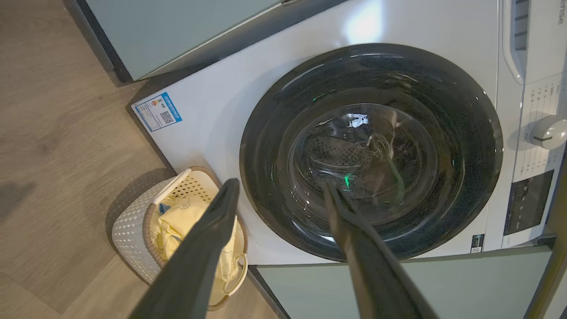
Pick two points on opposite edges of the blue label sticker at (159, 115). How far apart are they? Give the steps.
Actual span ≈ 7.0 cm
Edges: (151, 98), (164, 126)
Span in pixels = √((164 − 151)² + (126 − 98)²) = 31 px
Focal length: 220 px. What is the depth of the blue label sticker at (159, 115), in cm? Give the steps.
Distance = focal length × actual span ÷ span in pixels = 220 × 7.0 ÷ 31 = 49.7 cm
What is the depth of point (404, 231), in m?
0.476
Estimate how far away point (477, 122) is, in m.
0.339
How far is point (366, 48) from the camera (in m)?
0.321
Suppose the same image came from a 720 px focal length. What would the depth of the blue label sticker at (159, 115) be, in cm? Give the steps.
Distance = focal length × actual span ÷ span in pixels = 720 × 7.0 ÷ 31 = 162.6 cm
